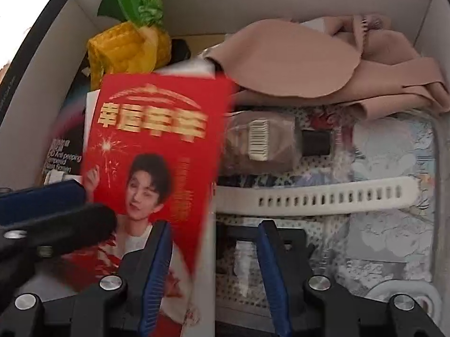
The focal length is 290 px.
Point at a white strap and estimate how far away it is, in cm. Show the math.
Pixel: (316, 198)
Endpoints: (324, 184), (325, 216)
Size in the image = sqrt((325 - 324)^2 + (216 - 184)^2) = 32 px
Actual size ≈ 1.7 cm
Depth = focal length * actual size / size in the image = 290 * 1.7 / 32 = 15.4 cm
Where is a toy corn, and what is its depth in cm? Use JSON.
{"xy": [127, 49], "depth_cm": 17.3}
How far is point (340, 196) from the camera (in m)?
0.139
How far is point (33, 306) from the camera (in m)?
0.062
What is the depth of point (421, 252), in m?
0.118
